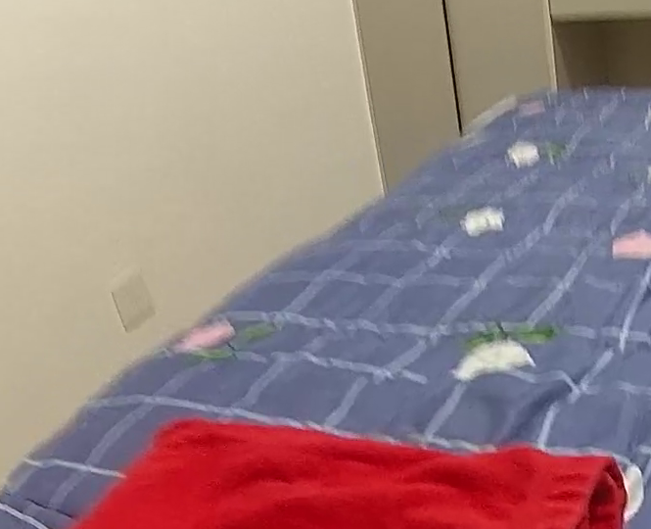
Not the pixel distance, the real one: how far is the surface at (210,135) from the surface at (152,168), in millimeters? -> approximately 180 millimeters
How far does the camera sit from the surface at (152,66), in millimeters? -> approximately 1418 millimeters
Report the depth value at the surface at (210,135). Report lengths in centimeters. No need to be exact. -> approximately 156 centimeters
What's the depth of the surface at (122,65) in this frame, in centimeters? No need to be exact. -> approximately 136 centimeters
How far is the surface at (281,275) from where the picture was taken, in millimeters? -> approximately 653 millimeters
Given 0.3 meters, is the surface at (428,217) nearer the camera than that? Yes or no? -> no
